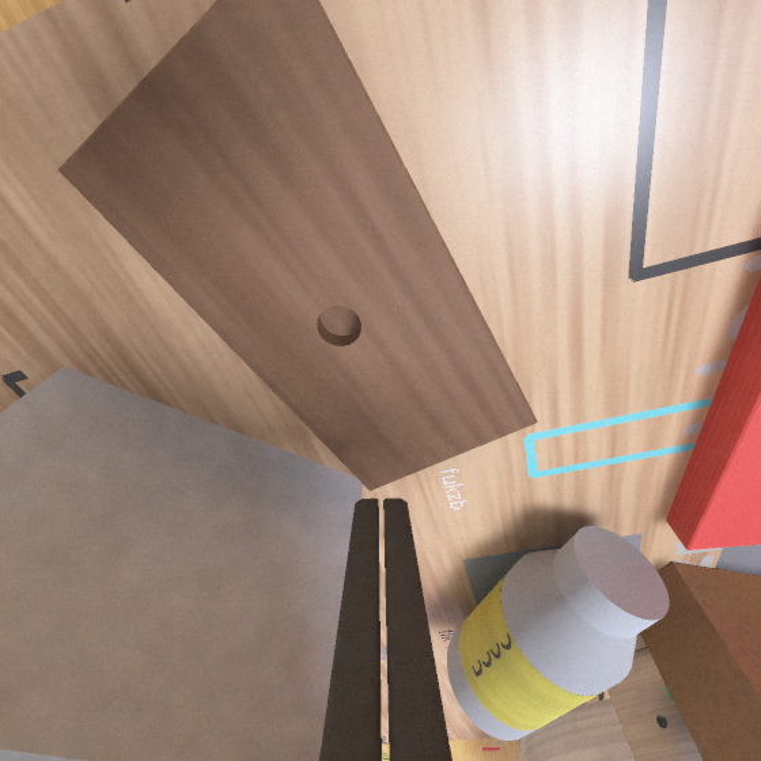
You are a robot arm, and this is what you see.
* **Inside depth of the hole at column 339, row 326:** 0.5 cm
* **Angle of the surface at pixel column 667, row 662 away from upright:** 0°
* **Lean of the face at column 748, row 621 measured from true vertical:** 0°
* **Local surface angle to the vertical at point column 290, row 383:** 90°
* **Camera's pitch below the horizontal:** 56°
